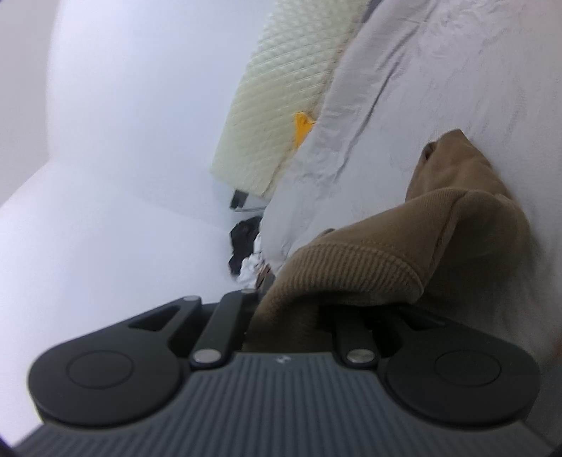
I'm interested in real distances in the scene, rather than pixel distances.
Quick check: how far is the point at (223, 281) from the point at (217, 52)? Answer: around 1366 millimeters
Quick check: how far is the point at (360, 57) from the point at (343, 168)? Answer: around 411 millimeters
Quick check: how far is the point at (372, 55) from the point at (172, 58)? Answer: around 1033 millimeters
